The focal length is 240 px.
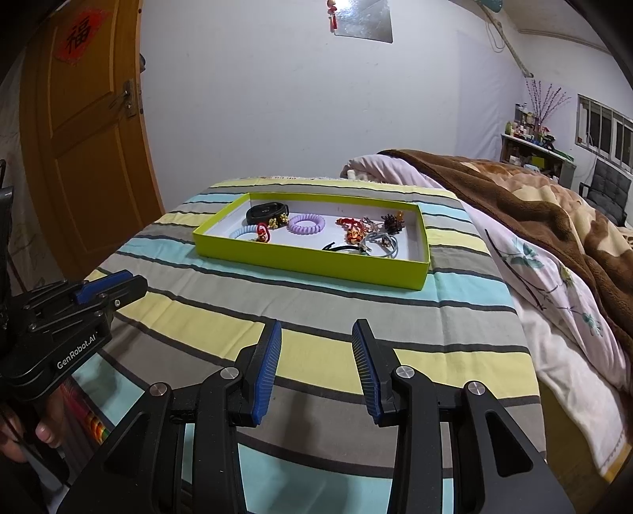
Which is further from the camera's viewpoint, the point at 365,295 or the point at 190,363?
the point at 365,295

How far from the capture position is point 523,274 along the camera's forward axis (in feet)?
1.081

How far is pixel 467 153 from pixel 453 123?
0.312m

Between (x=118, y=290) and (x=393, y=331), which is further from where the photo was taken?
(x=393, y=331)

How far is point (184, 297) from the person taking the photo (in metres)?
0.235

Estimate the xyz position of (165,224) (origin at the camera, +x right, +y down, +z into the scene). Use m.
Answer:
(-0.281, -0.076, 0.391)

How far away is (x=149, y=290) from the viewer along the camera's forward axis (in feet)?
0.805

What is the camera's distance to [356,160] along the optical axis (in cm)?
77.7

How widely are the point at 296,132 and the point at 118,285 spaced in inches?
53.39

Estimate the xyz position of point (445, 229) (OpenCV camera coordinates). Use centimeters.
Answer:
(19.3, -5.4, 32.1)

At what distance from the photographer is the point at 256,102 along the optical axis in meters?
1.088

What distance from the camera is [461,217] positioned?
0.362 meters

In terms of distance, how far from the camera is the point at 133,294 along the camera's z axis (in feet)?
0.496

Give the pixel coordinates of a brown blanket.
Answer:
[533, 206]

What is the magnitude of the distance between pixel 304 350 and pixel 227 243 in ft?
0.514

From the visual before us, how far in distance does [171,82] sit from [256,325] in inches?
56.74

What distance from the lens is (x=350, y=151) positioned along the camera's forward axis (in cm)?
139.0

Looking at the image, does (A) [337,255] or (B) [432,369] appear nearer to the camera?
(B) [432,369]
